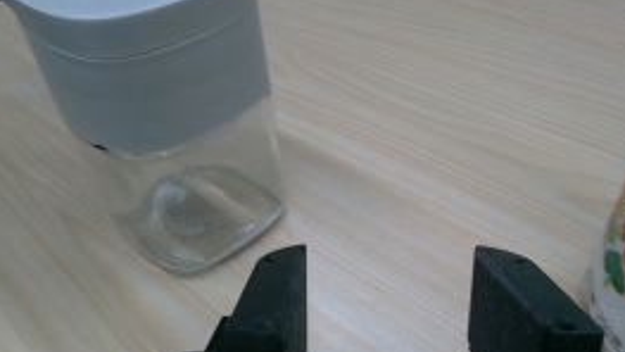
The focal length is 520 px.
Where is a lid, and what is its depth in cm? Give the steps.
Position in the image: (108, 13)
Opposite edges: (17, 13), (245, 13)
Apparent size = 245 − 17 = 228 px
Physical size ≈ 7.1 cm
Distance = focal length × physical size ÷ apparent size = 520 × 7.1 ÷ 228 = 16.2 cm
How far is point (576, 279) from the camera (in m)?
0.23
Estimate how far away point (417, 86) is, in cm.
33.9
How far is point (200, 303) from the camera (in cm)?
21.9
